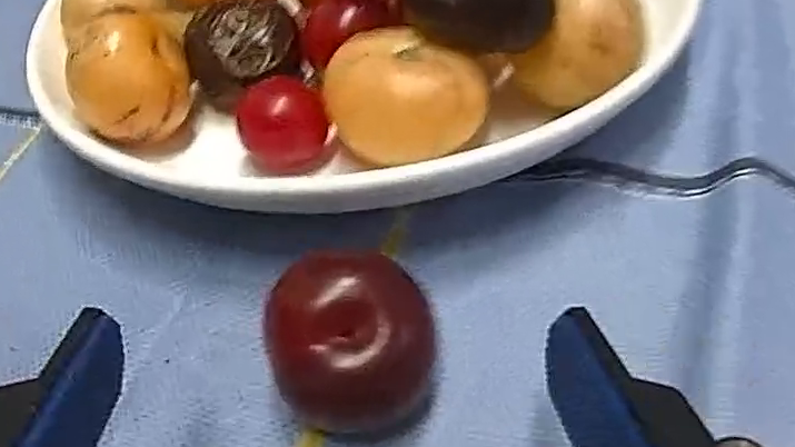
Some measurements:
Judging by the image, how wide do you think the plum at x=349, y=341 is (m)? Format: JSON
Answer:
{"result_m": 0.036}
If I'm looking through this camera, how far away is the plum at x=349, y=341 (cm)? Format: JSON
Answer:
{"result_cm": 13.3}
